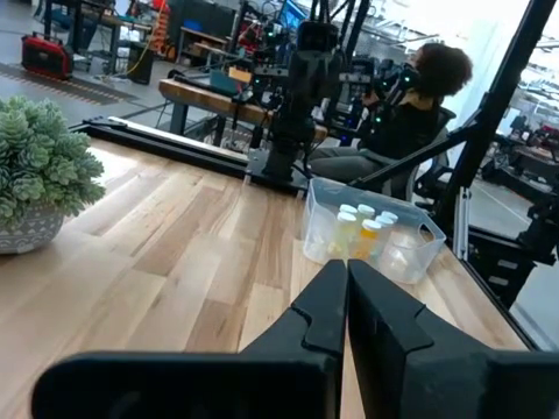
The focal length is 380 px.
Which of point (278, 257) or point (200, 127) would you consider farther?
point (200, 127)

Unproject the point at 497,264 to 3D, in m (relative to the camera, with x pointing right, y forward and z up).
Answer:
(0.477, 0.778, -0.121)

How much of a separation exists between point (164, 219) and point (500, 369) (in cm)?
51.6

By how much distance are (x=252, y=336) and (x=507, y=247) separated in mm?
664

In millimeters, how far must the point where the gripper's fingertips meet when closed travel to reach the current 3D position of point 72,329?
287

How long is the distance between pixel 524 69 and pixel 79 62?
5.53m

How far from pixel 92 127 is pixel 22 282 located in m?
0.47

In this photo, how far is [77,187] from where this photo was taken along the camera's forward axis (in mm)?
370

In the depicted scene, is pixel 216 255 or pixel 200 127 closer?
pixel 216 255

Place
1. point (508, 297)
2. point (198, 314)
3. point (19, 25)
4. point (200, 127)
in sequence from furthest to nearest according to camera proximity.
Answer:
1. point (19, 25)
2. point (200, 127)
3. point (508, 297)
4. point (198, 314)

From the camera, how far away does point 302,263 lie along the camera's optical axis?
0.51 meters

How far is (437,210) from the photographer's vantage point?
0.76 meters

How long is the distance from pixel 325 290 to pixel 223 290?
1.124ft

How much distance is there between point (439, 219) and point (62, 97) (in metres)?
4.12

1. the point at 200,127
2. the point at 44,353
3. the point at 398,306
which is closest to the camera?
the point at 398,306

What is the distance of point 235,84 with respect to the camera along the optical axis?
6.177 ft

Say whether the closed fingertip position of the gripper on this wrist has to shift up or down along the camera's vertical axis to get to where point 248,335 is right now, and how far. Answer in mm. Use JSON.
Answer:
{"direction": "down", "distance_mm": 98}

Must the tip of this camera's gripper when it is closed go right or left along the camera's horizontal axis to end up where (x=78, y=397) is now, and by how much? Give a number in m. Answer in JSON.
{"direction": "left", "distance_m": 0.040}

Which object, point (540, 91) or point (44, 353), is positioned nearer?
point (44, 353)

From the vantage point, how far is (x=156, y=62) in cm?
500.1

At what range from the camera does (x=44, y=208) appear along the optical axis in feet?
1.17

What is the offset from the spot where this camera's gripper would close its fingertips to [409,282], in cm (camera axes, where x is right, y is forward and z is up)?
(16.7, 42.2, -8.6)

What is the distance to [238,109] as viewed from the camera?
1.73 metres

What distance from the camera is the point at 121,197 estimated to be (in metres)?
0.55

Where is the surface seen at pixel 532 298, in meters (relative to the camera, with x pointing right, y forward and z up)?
(1.940, 2.690, -0.684)

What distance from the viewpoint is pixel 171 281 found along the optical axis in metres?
0.40

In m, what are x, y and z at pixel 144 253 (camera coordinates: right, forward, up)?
(-0.149, 0.436, -0.049)
